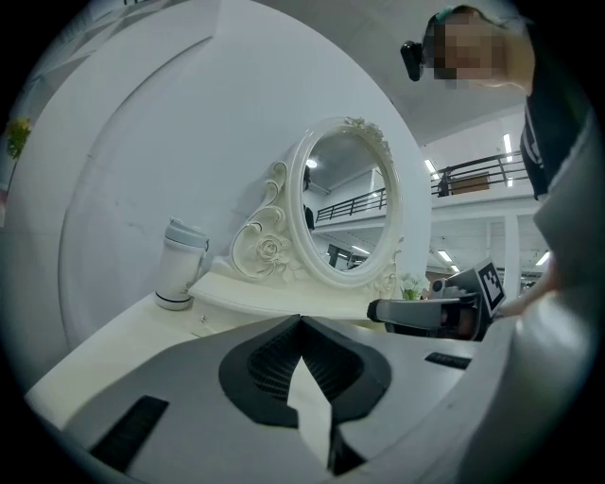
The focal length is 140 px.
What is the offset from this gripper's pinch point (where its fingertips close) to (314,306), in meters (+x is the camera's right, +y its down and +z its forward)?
(0.020, 0.099, 0.208)

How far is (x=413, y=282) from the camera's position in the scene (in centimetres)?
53.5

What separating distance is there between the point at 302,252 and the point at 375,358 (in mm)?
337

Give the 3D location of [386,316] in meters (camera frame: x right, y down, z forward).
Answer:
(0.094, 0.083, 0.135)

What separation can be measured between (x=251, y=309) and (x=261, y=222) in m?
0.211

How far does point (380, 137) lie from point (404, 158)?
0.373m

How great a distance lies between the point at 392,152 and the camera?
2.160 ft

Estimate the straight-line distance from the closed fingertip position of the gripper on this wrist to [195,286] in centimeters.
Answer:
19.7

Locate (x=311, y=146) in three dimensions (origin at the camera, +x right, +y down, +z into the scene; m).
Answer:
(0.029, -0.299, 0.394)

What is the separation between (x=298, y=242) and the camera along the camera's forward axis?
0.373 m

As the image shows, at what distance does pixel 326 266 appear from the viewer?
40.6 centimetres

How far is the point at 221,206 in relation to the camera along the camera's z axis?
351 mm

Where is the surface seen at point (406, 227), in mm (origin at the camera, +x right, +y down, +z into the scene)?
(570, -81, 682)

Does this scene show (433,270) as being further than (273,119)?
Yes

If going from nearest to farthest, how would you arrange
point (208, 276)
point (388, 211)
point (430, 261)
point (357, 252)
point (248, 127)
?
point (208, 276) → point (248, 127) → point (357, 252) → point (388, 211) → point (430, 261)

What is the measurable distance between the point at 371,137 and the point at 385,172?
17.8cm

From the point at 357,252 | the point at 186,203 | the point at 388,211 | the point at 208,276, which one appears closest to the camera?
the point at 208,276

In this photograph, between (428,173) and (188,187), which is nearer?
(188,187)

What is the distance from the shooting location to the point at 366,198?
0.582 m

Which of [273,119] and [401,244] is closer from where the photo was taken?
[273,119]

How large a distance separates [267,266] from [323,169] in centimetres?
38.2

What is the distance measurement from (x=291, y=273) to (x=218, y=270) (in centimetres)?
18.5

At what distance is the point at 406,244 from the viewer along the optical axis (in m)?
0.676

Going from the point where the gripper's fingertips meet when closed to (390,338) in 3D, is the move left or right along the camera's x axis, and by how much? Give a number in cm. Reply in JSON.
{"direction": "right", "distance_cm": 3.5}

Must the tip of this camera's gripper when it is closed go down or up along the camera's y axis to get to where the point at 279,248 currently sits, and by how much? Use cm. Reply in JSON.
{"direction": "up", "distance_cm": 3.8}

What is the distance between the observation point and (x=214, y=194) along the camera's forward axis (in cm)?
34.2

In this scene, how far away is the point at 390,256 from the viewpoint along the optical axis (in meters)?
0.542
